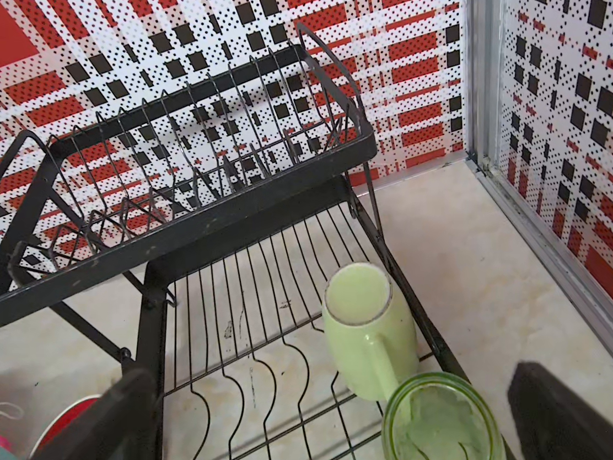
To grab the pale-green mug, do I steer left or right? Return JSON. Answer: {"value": "right"}
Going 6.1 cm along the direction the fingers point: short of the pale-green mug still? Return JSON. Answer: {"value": true}
